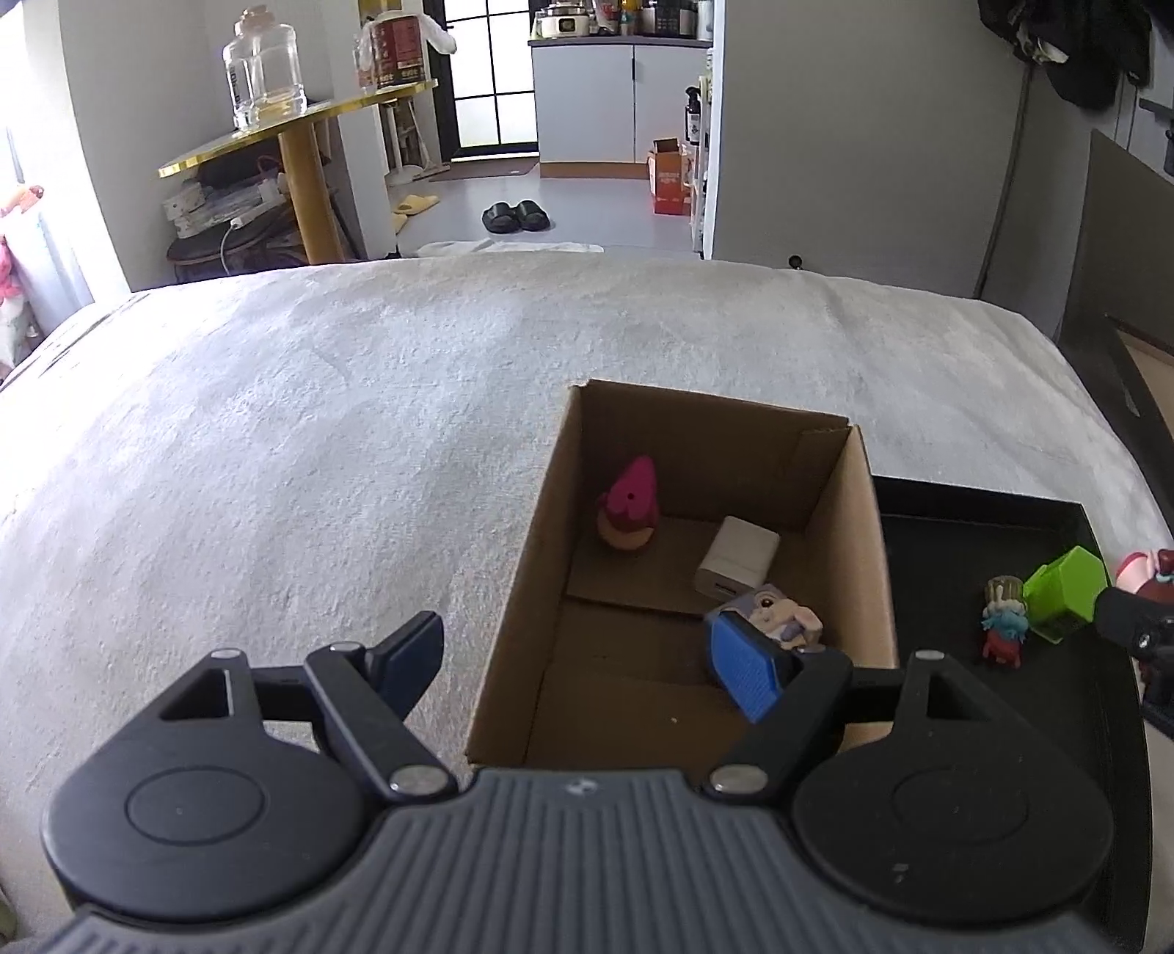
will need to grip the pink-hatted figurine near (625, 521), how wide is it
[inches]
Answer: 1.2 inches.
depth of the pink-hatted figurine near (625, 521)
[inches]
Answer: 10.6 inches.
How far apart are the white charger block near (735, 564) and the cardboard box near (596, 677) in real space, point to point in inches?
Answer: 3.7 inches.
